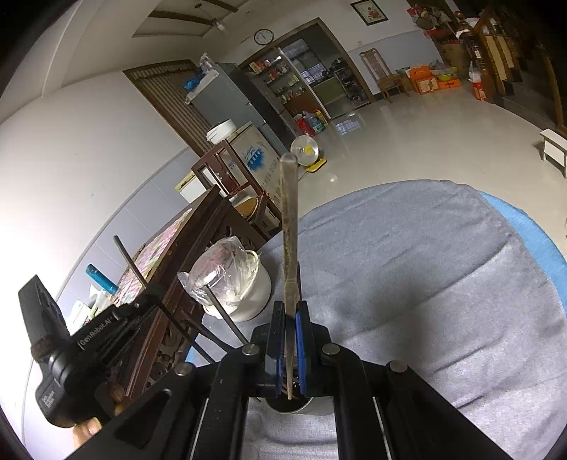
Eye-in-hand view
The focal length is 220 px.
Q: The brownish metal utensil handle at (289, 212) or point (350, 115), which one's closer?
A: brownish metal utensil handle at (289, 212)
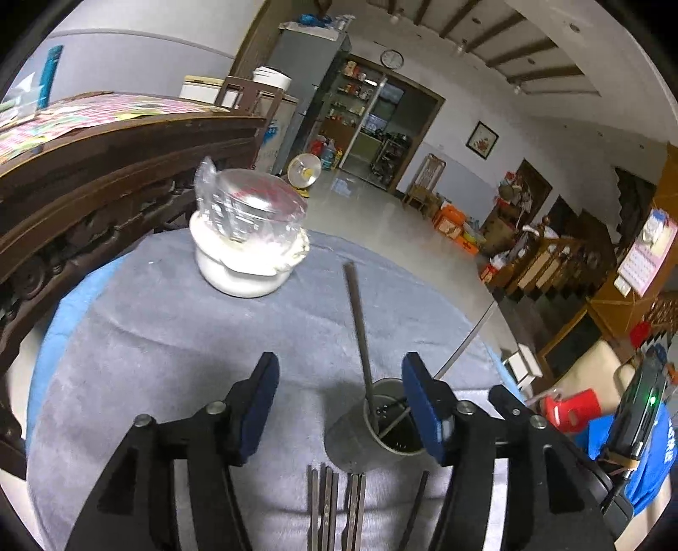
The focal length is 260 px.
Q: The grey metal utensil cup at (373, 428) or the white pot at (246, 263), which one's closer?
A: grey metal utensil cup
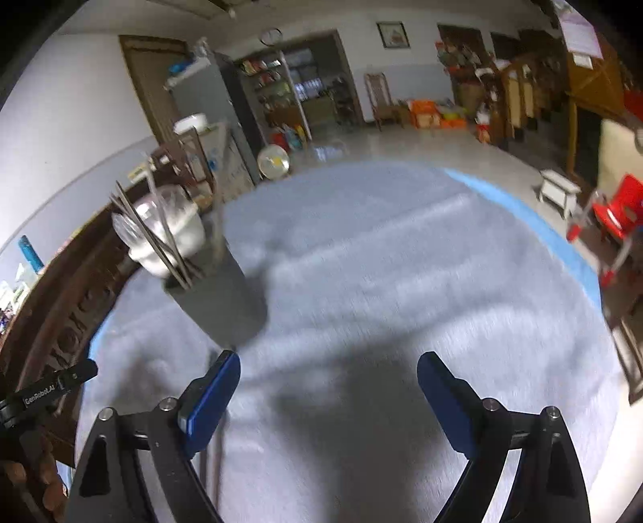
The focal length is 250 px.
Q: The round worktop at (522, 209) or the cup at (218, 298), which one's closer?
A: cup
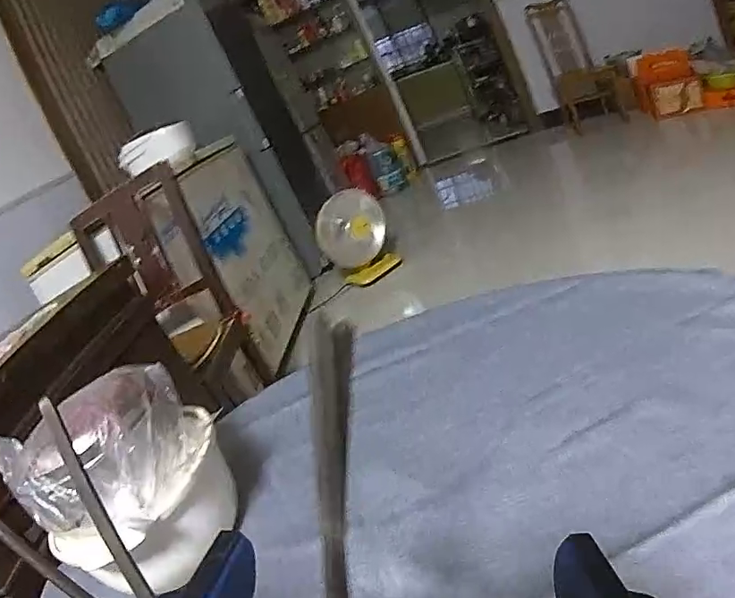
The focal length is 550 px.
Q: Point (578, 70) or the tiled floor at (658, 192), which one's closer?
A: tiled floor at (658, 192)
